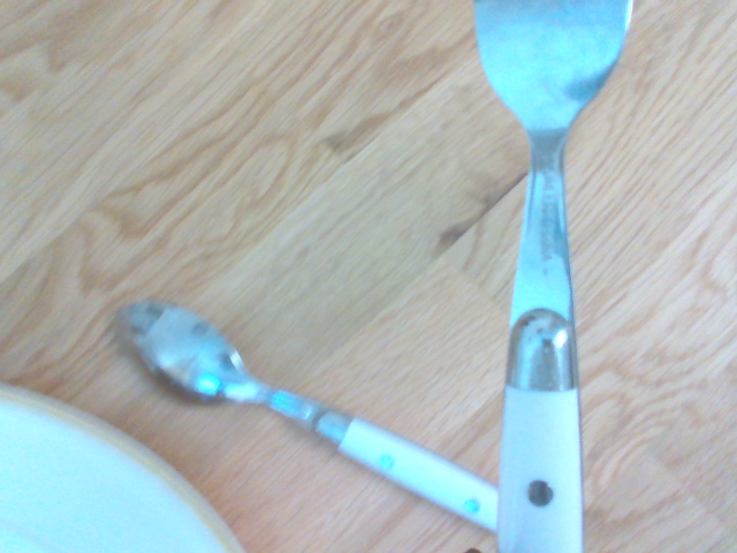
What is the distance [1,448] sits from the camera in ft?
0.712

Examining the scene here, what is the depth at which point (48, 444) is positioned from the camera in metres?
0.218

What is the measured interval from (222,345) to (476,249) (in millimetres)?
97

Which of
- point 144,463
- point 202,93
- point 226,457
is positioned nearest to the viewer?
point 144,463

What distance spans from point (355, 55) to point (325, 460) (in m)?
0.151

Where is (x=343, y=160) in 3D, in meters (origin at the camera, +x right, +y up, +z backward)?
(-0.010, 0.041, -0.262)

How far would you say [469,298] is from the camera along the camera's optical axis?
0.254 meters

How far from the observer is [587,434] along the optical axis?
247 mm

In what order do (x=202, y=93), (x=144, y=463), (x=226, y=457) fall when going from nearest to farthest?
(x=144, y=463) → (x=226, y=457) → (x=202, y=93)

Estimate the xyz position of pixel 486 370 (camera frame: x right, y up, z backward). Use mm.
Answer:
(42, -36, -250)

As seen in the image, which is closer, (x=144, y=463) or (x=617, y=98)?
(x=144, y=463)

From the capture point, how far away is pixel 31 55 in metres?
0.265

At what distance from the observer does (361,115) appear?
0.266 m

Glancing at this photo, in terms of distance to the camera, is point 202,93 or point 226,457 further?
point 202,93

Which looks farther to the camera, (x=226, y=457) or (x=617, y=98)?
(x=617, y=98)

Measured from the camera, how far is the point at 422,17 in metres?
0.273

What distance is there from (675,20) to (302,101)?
0.491 ft

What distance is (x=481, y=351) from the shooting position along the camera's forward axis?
251 millimetres

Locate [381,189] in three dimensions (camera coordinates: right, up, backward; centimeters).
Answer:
(0.4, 3.0, -26.1)

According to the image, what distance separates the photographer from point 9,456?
0.712 feet

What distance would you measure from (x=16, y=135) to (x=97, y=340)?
83 mm

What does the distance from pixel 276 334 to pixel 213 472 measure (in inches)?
2.02

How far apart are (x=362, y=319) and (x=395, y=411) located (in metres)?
0.035
